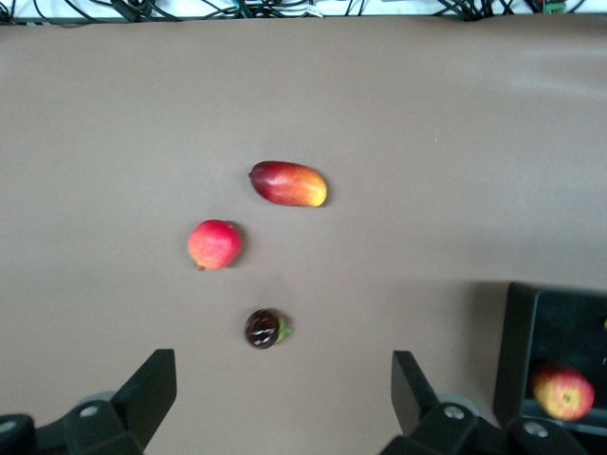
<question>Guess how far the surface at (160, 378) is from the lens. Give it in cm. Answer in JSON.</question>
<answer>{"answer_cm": 13.6}</answer>
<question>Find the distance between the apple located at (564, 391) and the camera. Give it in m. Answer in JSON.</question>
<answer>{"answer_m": 0.500}</answer>
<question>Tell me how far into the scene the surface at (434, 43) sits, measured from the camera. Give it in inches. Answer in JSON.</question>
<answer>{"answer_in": 22.3}</answer>
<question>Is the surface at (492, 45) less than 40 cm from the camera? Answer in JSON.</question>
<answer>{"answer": false}</answer>
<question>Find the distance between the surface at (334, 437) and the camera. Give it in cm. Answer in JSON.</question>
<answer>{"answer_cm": 61.9}</answer>
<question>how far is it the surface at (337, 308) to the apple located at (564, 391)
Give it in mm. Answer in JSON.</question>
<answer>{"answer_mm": 335}</answer>
